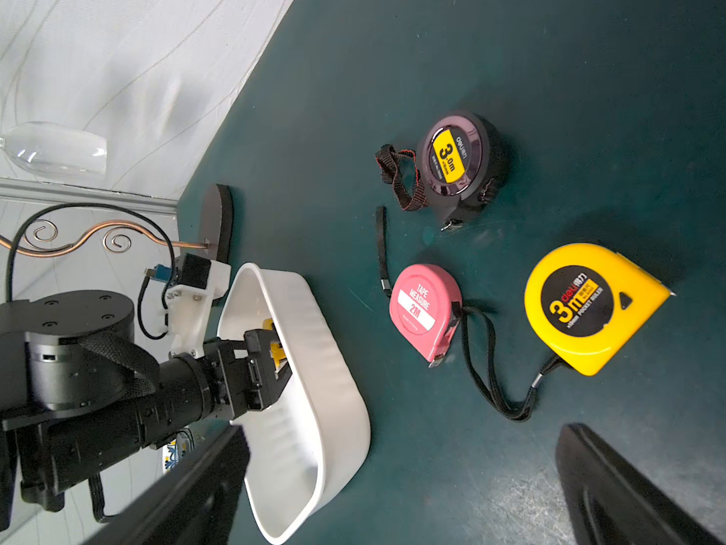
1. Can you see whether the spot at [206, 223] or the spot at [180, 519] is farther from the camera?
Seen from the camera, of the spot at [206, 223] and the spot at [180, 519] the further one is the spot at [206, 223].
2. Need depth of the spot at [551, 305] from the camera.
From where the picture was taken, the spot at [551, 305] is about 172mm away.
3. Say whether the spot at [464, 510] is located less than 100mm from the camera that shot this.
no
4. How far from the spot at [206, 223] is the spot at [540, 286]?
distance from the spot at [540, 286] to the spot at [206, 223] is roughly 626mm
5. please estimate depth for the spot at [540, 286]
The distance from the camera to the spot at [540, 286] is 178mm.
6. Of the spot at [189, 315] and the spot at [287, 129], which is a longer way from the camera?
Comparing how far the spot at [189, 315] and the spot at [287, 129] are from the camera, the farther is the spot at [287, 129].
